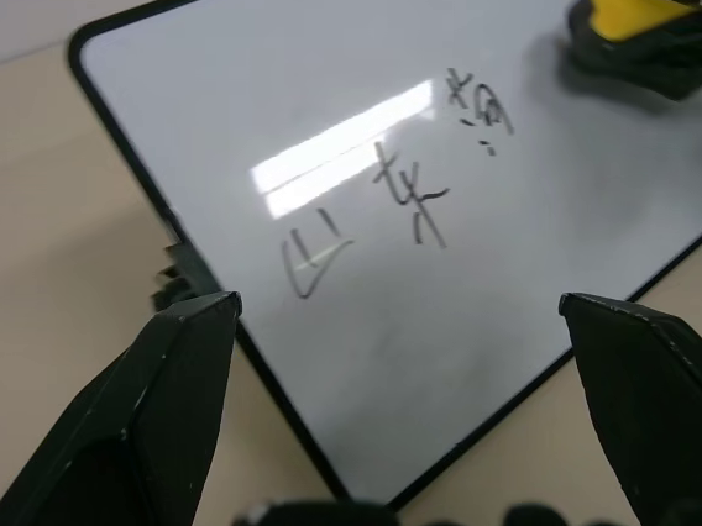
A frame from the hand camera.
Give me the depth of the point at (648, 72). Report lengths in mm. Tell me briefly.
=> Looking through the camera, the point at (648, 72) is about 201 millimetres away.
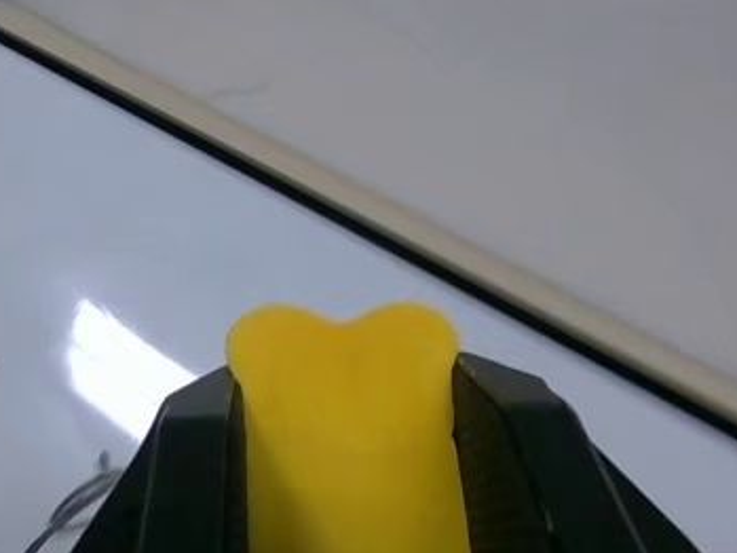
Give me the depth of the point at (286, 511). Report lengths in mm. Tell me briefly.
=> Looking through the camera, the point at (286, 511) is about 89 millimetres away.
